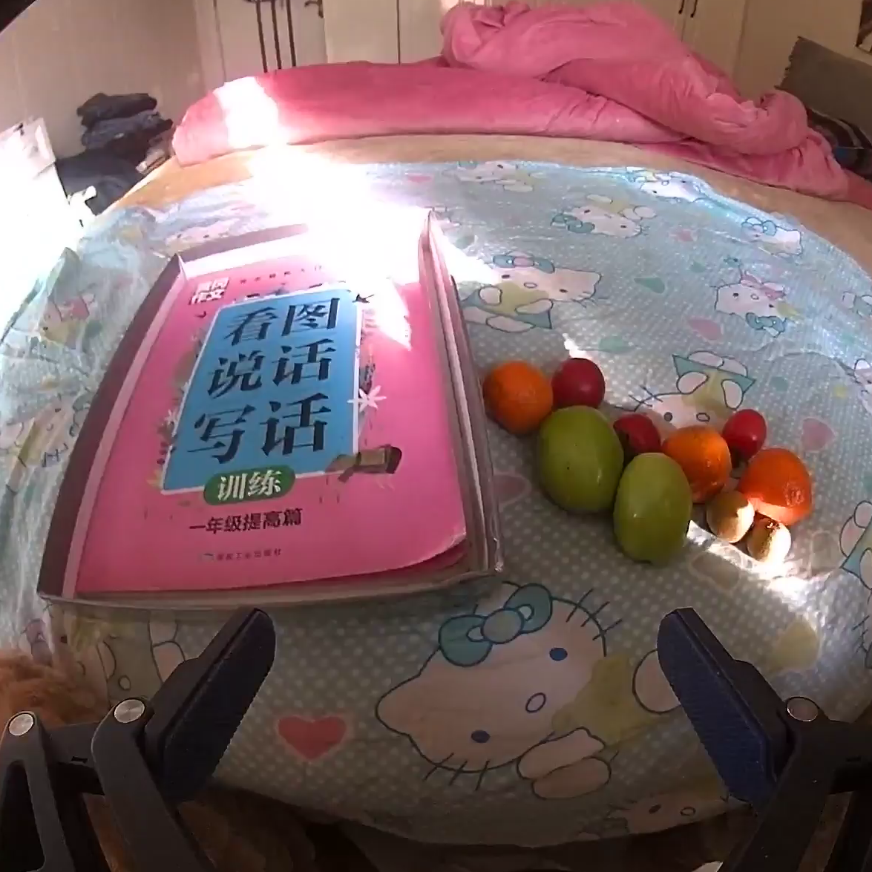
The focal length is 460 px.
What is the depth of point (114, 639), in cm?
16.9
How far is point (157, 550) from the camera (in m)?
0.19
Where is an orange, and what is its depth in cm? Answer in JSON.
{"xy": [700, 451], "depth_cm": 21.1}
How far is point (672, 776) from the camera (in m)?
0.17
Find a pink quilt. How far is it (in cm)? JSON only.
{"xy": [510, 86], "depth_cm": 57.4}
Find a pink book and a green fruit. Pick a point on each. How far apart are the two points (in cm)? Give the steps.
Pink book: at (283, 438), depth ~ 22.7 cm
Green fruit: at (580, 455), depth ~ 20.6 cm
Gap across the image ~ 14.9 cm
Depth gap = 22.7 - 20.6 = 2.1 cm
Distance = sqrt(gap across the image**2 + depth gap**2) = sqrt(14.9**2 + 2.1**2) = 15.0 cm
